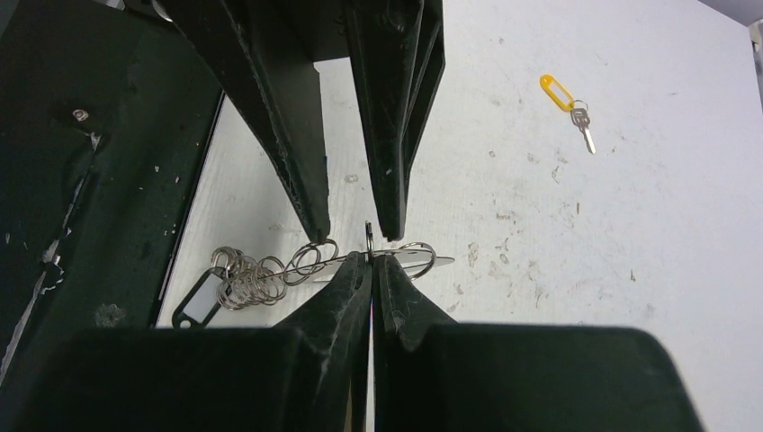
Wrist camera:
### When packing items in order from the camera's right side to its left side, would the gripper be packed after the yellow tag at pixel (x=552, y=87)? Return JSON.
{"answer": "yes"}

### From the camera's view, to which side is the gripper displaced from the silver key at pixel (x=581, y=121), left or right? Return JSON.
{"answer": "left"}

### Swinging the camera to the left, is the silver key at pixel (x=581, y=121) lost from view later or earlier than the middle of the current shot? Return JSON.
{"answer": "earlier"}

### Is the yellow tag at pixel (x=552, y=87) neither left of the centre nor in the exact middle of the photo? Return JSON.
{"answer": "yes"}

